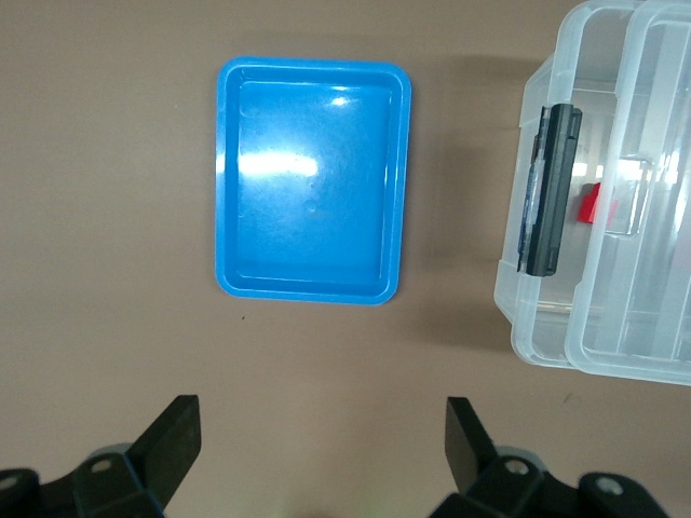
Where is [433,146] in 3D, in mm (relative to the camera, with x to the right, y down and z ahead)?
(121, -168, 598)

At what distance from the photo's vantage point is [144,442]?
4.64 inches

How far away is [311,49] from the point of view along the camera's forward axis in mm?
581

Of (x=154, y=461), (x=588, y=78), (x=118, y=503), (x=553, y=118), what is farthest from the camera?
(x=588, y=78)

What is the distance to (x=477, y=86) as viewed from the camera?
58.4cm

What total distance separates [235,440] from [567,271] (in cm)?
58.3

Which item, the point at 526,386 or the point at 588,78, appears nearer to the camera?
the point at 588,78

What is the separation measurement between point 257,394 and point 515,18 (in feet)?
2.190

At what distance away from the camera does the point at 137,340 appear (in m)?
0.655

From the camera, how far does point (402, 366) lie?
0.651 m

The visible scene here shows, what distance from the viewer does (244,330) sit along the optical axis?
64.9cm

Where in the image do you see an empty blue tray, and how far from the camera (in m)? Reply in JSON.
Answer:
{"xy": [232, 183], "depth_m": 0.604}

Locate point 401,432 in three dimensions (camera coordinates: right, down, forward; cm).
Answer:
(8.4, 27.1, 66.9)

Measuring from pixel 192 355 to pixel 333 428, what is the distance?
0.252 meters

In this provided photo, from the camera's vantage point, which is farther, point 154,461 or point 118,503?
point 154,461

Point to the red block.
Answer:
[588,203]

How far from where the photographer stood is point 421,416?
0.664 meters

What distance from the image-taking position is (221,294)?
25.20 inches

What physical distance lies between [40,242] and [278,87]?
432 millimetres
